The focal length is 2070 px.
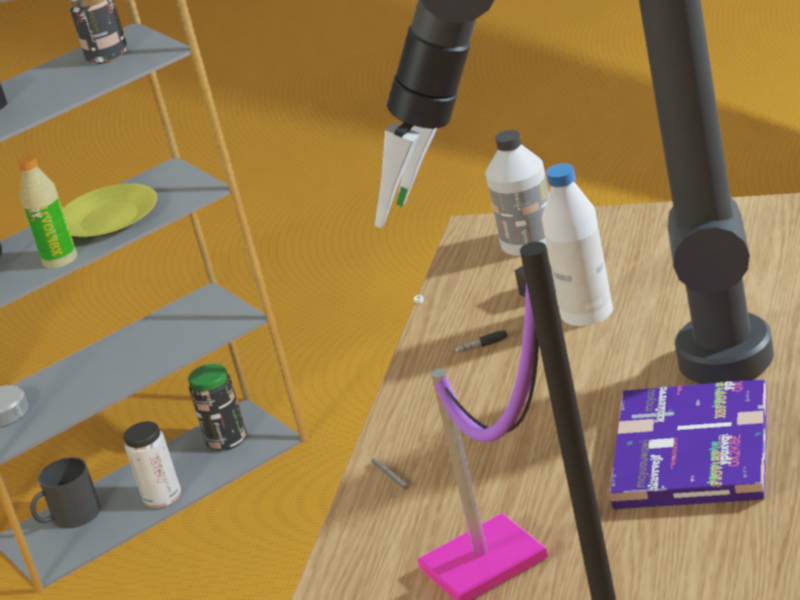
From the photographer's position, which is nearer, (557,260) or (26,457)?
(557,260)

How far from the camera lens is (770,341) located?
2184 millimetres

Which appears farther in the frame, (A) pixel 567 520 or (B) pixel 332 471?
(B) pixel 332 471

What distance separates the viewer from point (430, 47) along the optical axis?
2.013 m

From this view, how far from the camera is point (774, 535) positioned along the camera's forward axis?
1.953 metres

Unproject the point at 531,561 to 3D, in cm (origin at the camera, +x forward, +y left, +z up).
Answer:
(198.3, -12.6, -25.1)

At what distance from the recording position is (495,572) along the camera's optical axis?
6.457 feet

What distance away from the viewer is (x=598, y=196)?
4364 mm

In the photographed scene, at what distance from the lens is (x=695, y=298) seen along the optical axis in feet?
7.075

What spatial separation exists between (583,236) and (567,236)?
0.71 inches

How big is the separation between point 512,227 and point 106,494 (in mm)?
1521

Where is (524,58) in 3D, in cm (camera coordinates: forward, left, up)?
(503.5, -30.3, 58.9)

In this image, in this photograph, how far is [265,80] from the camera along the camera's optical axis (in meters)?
5.247

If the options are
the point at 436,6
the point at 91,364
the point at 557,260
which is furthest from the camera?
the point at 91,364

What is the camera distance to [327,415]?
3859 mm

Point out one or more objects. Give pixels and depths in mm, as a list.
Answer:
- bottle (575, 251): 2289 mm

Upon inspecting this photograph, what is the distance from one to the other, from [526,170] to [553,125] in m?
2.261

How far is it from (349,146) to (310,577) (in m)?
2.845
